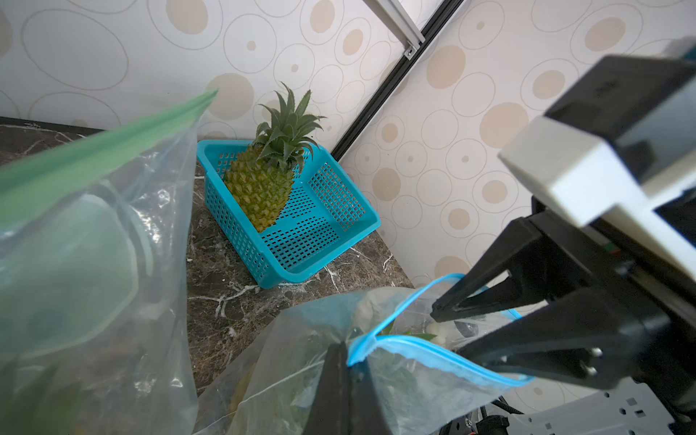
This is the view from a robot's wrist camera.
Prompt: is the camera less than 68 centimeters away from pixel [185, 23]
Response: Yes

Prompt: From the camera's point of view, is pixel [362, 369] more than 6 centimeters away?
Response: Yes

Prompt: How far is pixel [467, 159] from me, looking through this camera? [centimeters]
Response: Approximately 67.3 centimeters.

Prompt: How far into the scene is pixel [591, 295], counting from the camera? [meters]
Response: Its depth is about 0.114 meters.

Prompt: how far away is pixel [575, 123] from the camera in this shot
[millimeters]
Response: It's about 82 millimeters away.

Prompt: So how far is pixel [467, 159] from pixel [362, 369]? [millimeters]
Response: Close to 710 millimeters.

